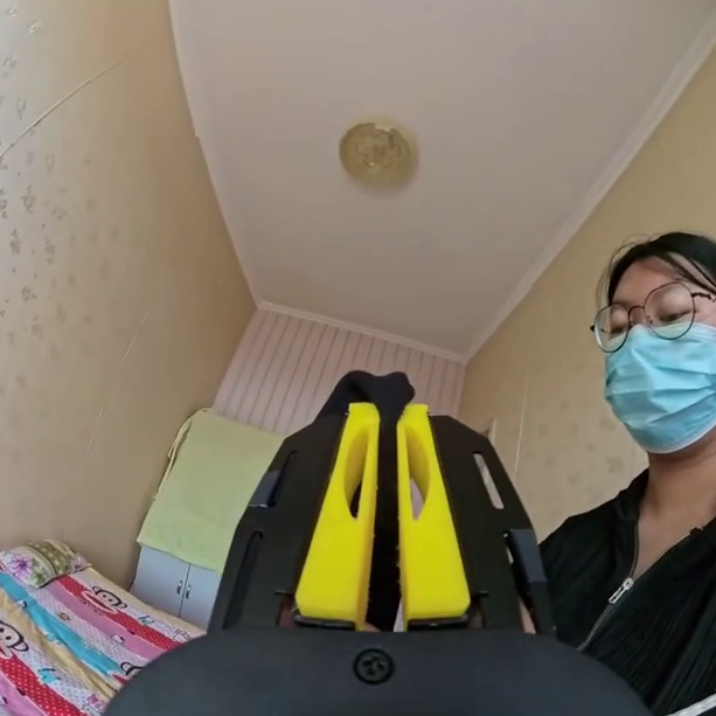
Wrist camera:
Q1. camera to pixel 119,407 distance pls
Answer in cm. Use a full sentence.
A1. The z-distance from the camera to pixel 119,407 is 172.2 cm.

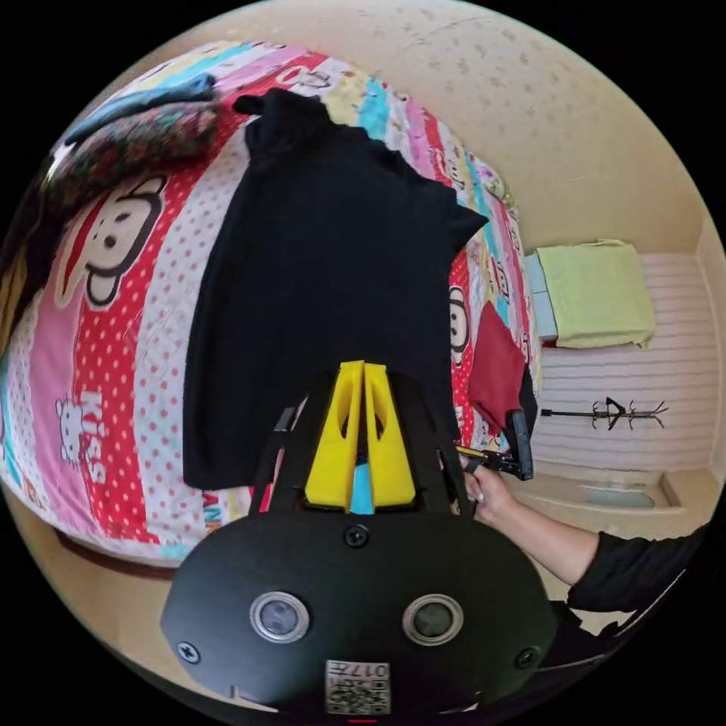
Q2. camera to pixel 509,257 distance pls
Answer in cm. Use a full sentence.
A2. The z-distance from the camera to pixel 509,257 is 84.6 cm.

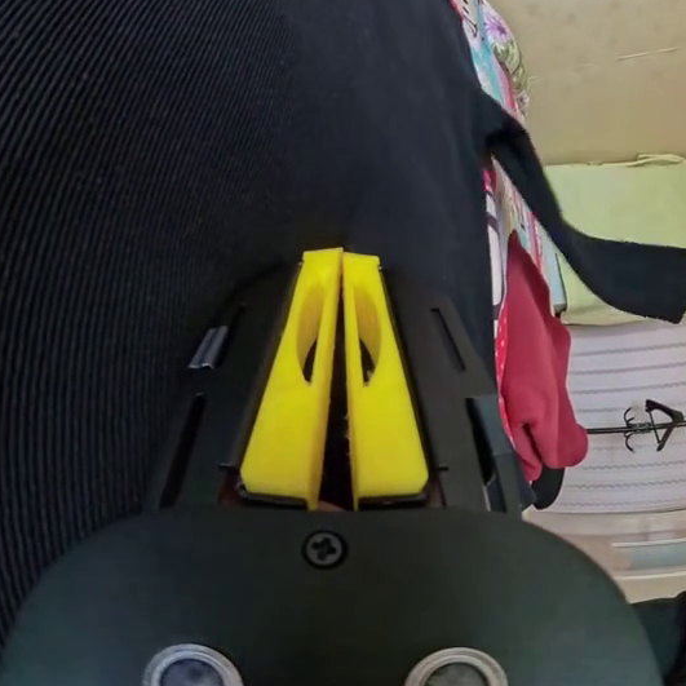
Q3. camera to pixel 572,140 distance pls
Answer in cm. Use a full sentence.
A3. The z-distance from the camera to pixel 572,140 is 163.4 cm.

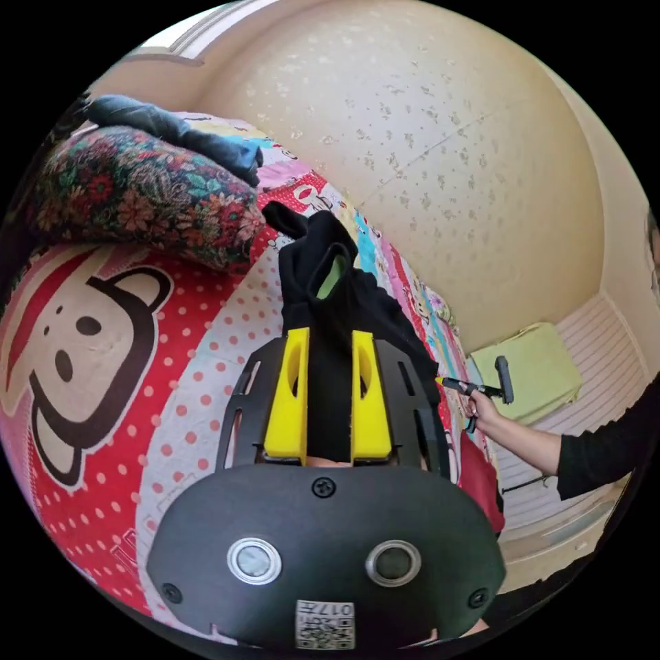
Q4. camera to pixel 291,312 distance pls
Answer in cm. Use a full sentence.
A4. The z-distance from the camera to pixel 291,312 is 22.2 cm.

